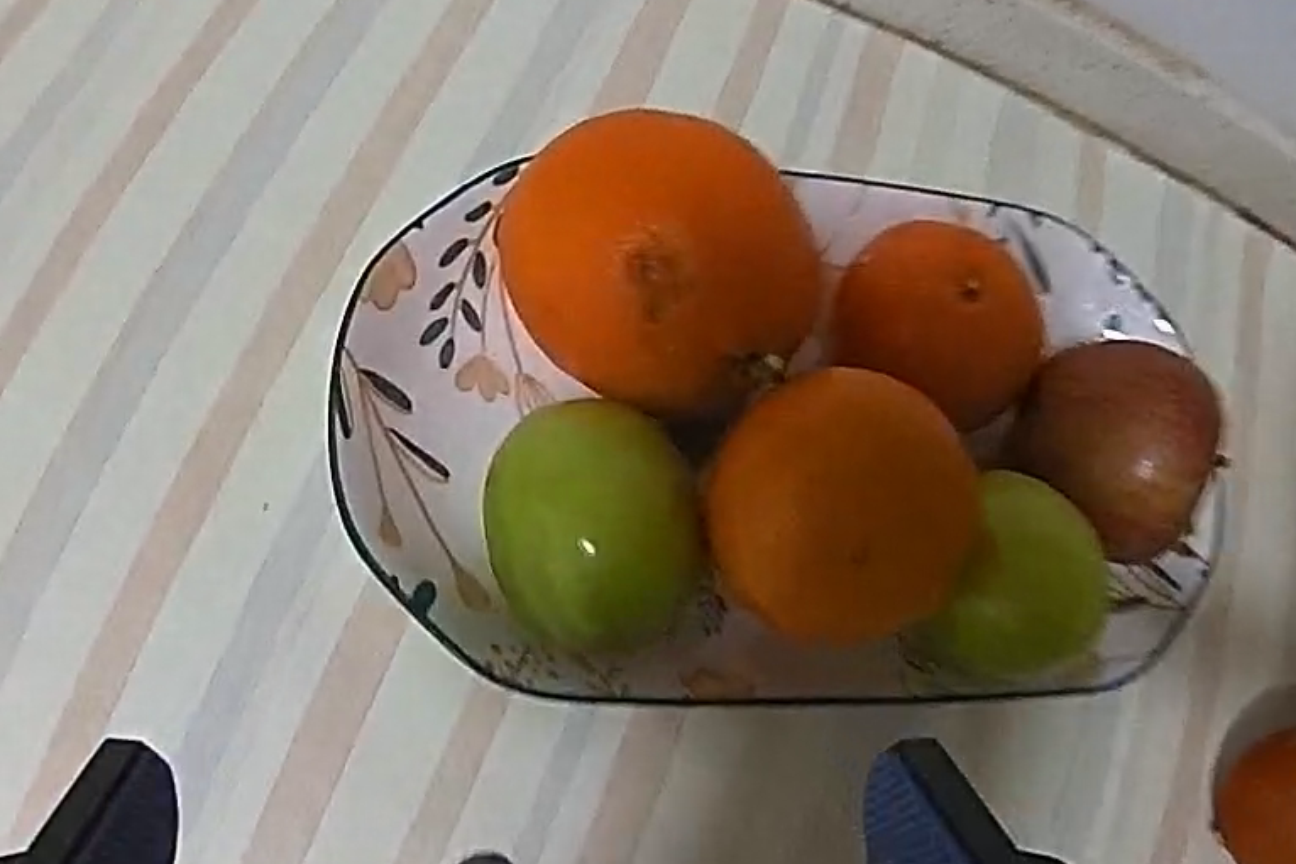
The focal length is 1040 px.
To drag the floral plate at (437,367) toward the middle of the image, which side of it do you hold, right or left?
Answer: Right
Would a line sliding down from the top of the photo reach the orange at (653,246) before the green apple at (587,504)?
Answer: Yes
